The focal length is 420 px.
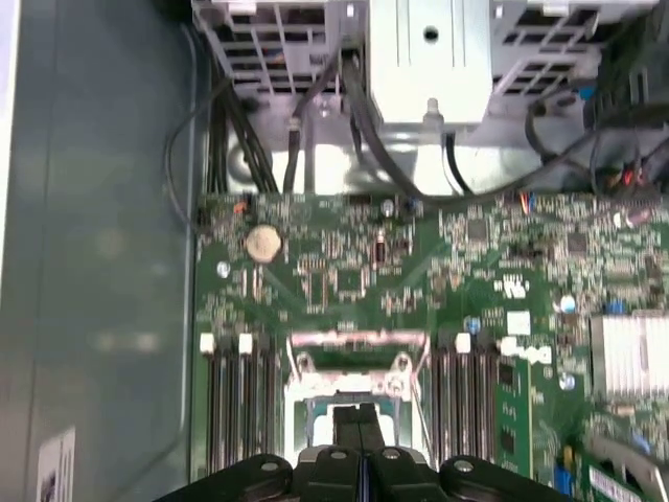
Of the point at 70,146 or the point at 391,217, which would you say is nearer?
the point at 70,146

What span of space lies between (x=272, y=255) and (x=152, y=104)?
9.6 cm

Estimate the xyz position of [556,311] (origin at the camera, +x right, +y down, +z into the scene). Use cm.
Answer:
(12.8, 3.2, 23.5)

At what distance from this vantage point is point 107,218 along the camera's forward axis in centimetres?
15.0

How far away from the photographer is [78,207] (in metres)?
0.133

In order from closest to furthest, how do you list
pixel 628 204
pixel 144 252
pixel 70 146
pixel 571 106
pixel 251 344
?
pixel 70 146 → pixel 144 252 → pixel 251 344 → pixel 628 204 → pixel 571 106

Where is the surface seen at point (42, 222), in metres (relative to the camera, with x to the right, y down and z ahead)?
(-0.082, -0.009, 0.117)

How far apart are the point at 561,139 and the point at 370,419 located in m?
0.220

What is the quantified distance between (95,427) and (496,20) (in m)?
0.228

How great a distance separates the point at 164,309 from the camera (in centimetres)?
20.3

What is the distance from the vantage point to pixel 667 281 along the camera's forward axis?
237 mm

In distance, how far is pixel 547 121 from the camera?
0.856ft

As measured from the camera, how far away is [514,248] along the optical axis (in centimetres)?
23.9

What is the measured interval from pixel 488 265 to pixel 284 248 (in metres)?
0.118

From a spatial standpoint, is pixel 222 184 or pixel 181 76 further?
pixel 222 184

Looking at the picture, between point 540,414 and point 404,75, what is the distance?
0.195 meters

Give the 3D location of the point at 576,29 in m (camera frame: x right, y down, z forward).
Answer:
(0.112, -0.104, 0.188)

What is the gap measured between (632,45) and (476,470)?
0.617ft

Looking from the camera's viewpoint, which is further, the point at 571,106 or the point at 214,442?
the point at 571,106

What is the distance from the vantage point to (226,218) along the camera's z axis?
0.792ft

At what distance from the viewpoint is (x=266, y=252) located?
0.233 m

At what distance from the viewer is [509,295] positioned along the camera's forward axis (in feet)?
0.776

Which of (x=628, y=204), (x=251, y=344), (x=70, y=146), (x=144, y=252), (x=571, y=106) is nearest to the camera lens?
(x=70, y=146)
